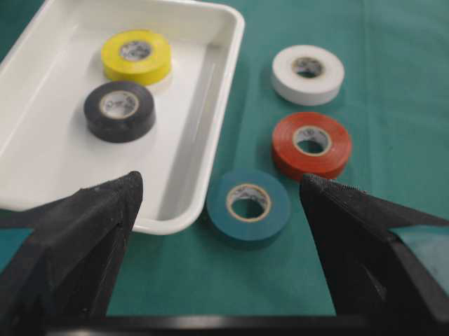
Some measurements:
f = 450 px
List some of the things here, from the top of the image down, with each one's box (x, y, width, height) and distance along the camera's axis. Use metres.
white plastic tray: [0, 0, 244, 234], 0.414 m
yellow tape roll: [101, 30, 70, 55], 0.472 m
white tape roll: [272, 45, 72, 61], 0.488 m
black tape roll: [84, 81, 71, 62], 0.438 m
red tape roll: [272, 112, 80, 69], 0.432 m
blue tape roll: [206, 170, 84, 71], 0.379 m

